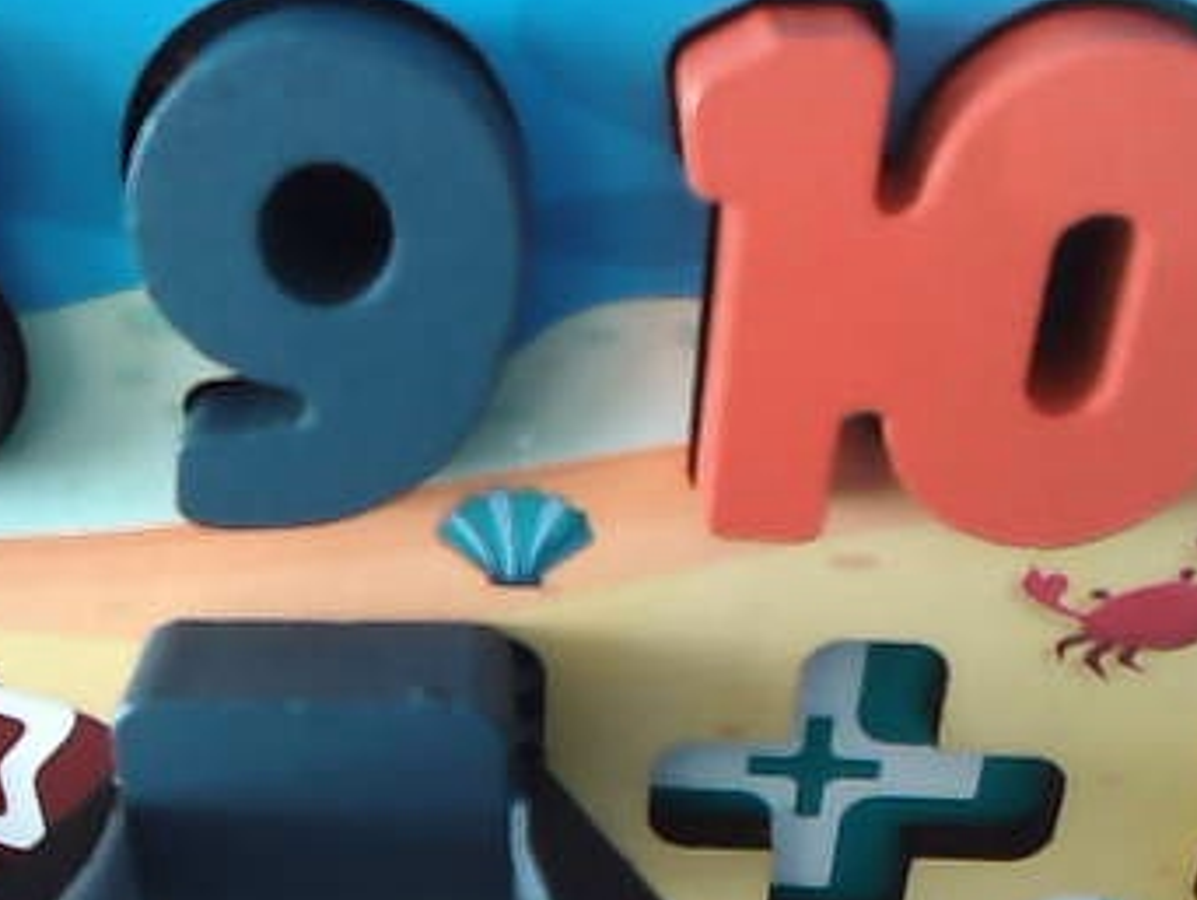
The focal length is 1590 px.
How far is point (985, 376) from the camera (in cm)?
11.2
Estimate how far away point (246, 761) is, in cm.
11.9
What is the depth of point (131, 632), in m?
0.140
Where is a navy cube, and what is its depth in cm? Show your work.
Pixel: (327, 800)
Opposite edges: (125, 806), (514, 816)
Apparent size = √((514 - 125)² + (816 - 806)²) = 389 px
Real size ≈ 3.0 cm
Depth = focal length × real size / apparent size = 1590 × 3.0 / 389 = 12.3 cm
